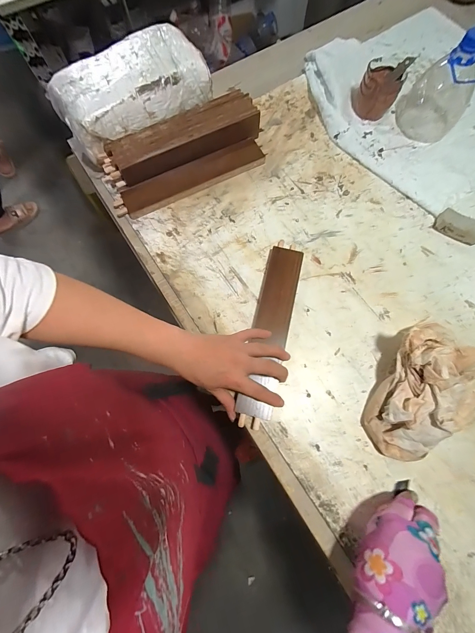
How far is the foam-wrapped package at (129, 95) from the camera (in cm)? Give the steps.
Edge pixels: (69, 129), (200, 50)
Physical size ≈ 25.7 cm
Apparent size = sqrt((200 - 69)^2 + (129 - 50)^2) = 153 px
Focal length ≈ 270 px
Depth = focal length * physical size / apparent size = 270 * 25.7 / 153 = 45.4 cm
